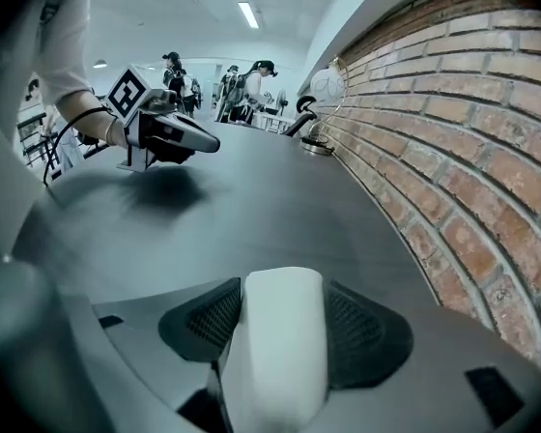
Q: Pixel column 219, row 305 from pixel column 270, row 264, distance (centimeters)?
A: 8.9 centimeters
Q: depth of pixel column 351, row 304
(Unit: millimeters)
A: 63 millimeters
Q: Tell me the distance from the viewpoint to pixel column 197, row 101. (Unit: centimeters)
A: 355.4 centimeters
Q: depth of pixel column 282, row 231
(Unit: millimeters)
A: 197 millimeters
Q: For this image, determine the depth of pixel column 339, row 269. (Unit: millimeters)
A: 163 millimeters
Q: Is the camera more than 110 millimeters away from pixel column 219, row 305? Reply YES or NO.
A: NO
